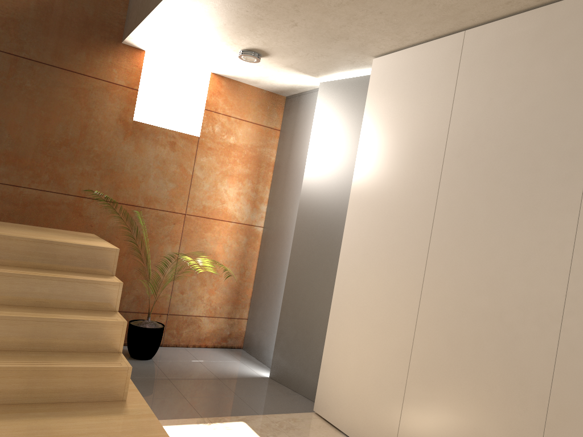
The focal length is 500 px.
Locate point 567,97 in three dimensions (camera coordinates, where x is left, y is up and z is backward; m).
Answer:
(-1.23, 0.54, -2.25)

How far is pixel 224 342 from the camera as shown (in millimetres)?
4856

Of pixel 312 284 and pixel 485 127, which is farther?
pixel 312 284

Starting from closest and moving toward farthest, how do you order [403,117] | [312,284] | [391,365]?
[391,365] < [403,117] < [312,284]

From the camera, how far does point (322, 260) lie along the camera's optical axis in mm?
3917

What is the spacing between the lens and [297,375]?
3945 millimetres

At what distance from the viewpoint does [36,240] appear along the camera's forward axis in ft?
10.1

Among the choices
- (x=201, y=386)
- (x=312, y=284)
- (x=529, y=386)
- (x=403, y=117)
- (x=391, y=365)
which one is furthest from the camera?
(x=312, y=284)

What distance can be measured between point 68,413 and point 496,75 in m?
2.70

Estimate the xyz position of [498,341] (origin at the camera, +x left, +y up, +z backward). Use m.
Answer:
(-0.96, -0.57, -2.35)

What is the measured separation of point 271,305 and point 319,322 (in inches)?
33.2

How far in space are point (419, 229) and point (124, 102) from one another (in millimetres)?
2721

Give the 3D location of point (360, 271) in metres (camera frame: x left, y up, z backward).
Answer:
(-0.45, -0.35, -3.27)

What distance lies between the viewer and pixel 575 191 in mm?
2155

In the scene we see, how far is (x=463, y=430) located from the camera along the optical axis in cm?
244

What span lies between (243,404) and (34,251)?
169 cm

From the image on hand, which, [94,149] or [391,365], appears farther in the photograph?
[94,149]

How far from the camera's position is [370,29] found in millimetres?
3069

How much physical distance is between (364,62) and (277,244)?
184cm

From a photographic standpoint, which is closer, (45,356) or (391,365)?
(45,356)

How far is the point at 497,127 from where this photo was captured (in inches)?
100

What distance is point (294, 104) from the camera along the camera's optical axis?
4832mm

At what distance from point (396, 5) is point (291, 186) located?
86.0 inches
